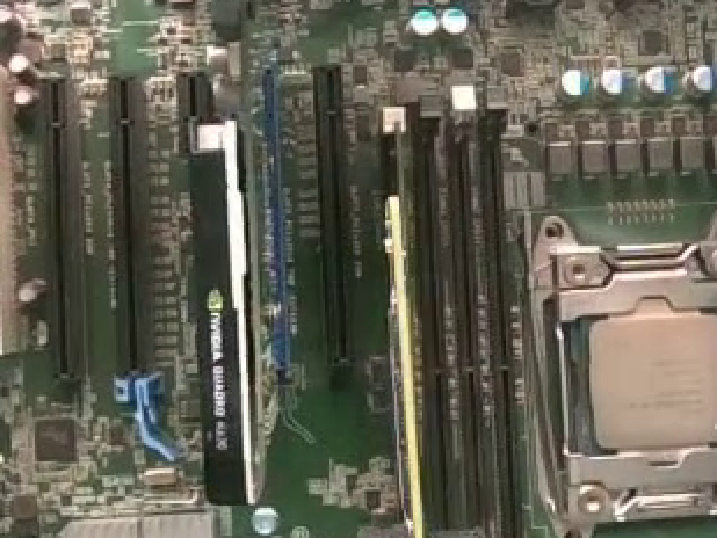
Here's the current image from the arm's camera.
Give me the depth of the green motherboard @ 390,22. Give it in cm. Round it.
28 cm
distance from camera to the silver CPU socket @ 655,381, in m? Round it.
0.28 m
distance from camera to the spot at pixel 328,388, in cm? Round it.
28 cm
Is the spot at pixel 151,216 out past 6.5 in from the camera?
yes
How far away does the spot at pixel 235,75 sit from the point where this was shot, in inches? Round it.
8 in
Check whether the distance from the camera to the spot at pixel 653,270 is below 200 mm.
no
